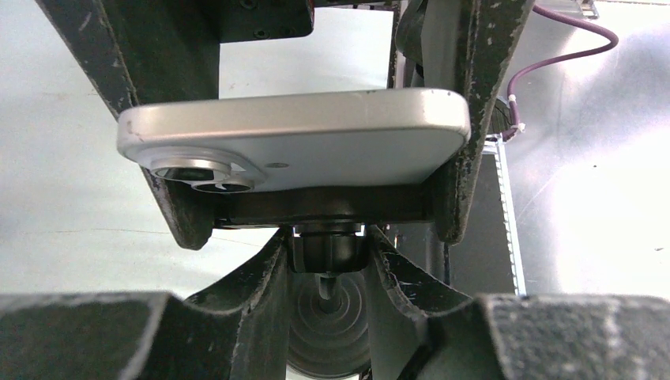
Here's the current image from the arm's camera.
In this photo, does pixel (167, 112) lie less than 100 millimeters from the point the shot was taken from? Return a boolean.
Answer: true
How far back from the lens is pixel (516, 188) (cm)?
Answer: Pixel (516, 188) sits about 36.5 centimeters away.
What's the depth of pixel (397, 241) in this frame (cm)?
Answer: I'd estimate 33.4 centimeters.
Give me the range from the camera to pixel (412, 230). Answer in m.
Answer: 0.339 meters, roughly.
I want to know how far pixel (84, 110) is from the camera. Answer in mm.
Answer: Roughly 441 millimeters.
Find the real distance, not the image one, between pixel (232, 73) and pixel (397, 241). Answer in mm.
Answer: They're about 331 millimeters apart.
